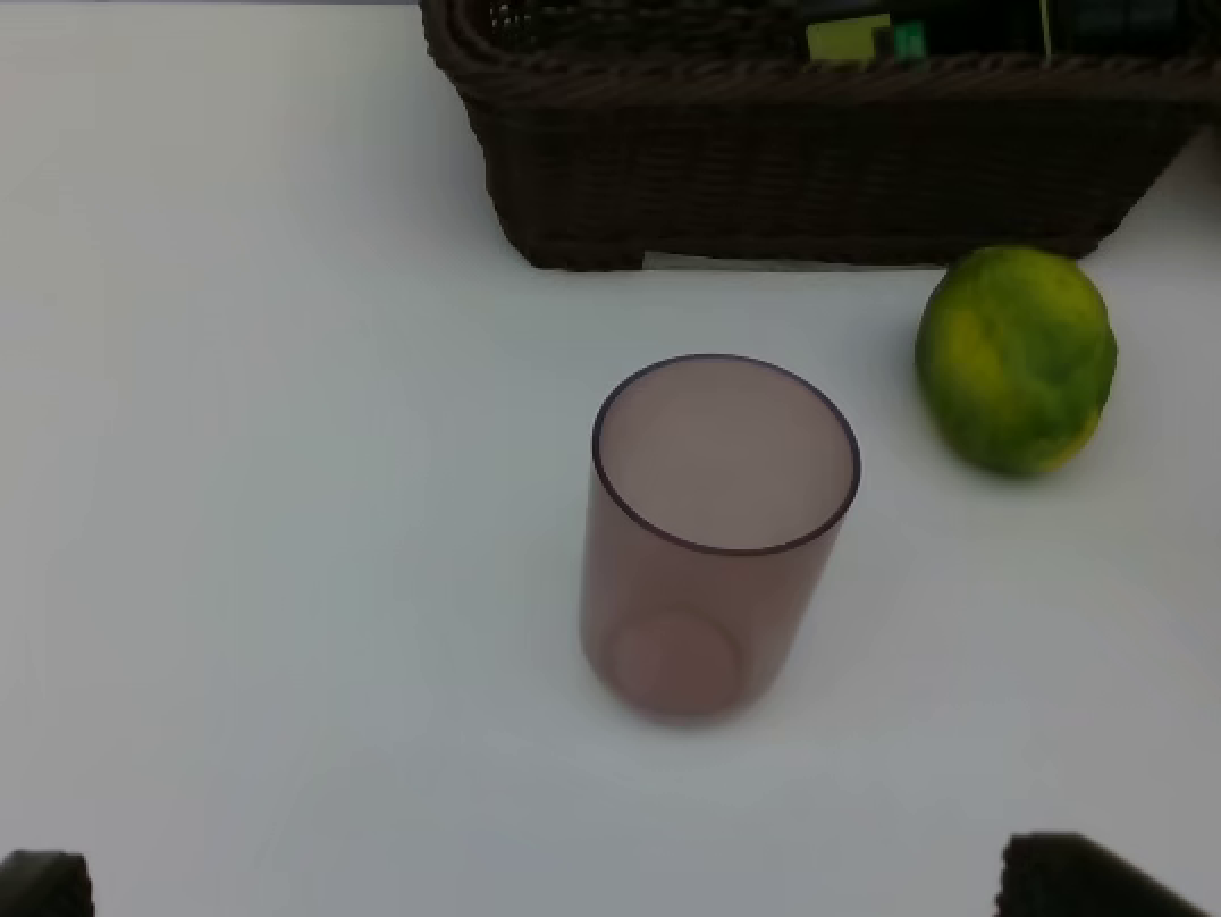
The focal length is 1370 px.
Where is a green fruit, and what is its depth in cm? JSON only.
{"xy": [1017, 359], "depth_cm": 43.0}
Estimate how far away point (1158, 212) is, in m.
0.56
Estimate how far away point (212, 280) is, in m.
0.52
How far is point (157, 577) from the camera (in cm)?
43.7
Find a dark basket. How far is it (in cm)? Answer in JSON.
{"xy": [788, 184], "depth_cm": 48.7}
